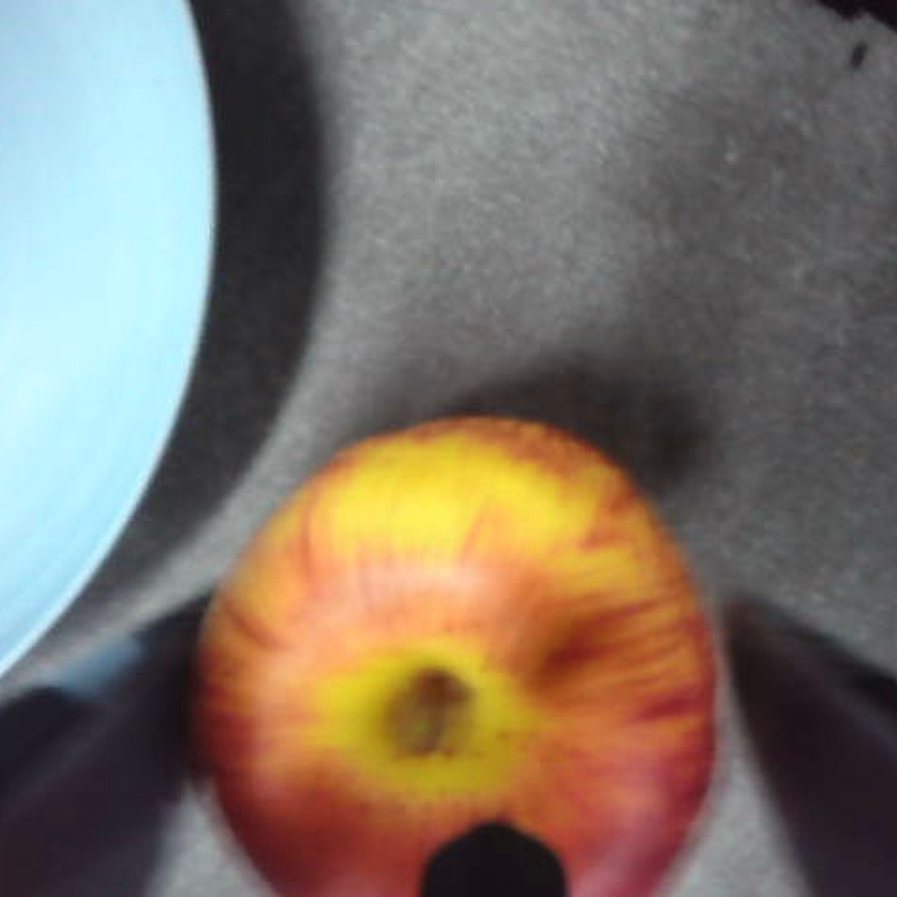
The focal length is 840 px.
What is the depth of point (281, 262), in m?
0.153
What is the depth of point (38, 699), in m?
0.092
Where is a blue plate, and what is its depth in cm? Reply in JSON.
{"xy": [43, 135], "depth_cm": 14.8}
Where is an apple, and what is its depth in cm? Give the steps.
Position in the image: (455, 643)
Edges: (199, 656), (711, 656)
Span in the image = 711 - 199 = 512 px
Actual span ≈ 6.2 cm
Depth = focal length · actual span / span in the image = 840 · 6.2 / 512 = 10.2 cm
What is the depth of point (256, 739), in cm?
9.7
